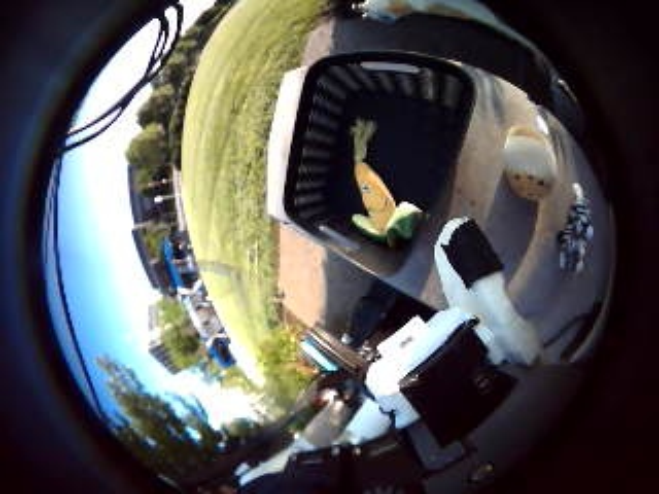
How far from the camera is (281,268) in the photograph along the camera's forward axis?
180.2 cm

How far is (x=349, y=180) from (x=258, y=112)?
5.537 ft

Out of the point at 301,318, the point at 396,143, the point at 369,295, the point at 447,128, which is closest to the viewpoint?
the point at 447,128

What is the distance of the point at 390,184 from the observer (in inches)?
12.75

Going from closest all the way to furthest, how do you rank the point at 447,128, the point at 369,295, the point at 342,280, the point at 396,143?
the point at 447,128
the point at 396,143
the point at 369,295
the point at 342,280

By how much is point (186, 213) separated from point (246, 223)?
3.415 m

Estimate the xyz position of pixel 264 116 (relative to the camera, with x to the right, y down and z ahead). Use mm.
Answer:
(-628, -1256, 1206)

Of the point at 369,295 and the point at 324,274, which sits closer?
the point at 369,295

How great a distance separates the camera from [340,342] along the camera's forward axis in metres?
0.382

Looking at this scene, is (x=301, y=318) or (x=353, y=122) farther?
(x=301, y=318)

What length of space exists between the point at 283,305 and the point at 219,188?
7.709 ft

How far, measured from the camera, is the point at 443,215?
0.277 m

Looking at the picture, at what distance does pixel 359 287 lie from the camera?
3.822 feet

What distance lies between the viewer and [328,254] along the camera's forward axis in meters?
1.258

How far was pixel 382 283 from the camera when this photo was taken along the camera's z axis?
63.7cm

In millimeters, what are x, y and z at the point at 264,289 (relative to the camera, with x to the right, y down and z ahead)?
(-974, 712, 2248)

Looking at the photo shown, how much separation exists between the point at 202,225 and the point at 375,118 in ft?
15.891

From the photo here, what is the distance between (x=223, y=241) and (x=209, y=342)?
3946 millimetres

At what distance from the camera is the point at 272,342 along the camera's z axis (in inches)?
70.95

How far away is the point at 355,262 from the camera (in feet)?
0.937

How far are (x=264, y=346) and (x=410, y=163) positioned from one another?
234.6cm

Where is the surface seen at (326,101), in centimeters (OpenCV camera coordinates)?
(-0.4, -31.1, 26.9)

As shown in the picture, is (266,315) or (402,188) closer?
(402,188)
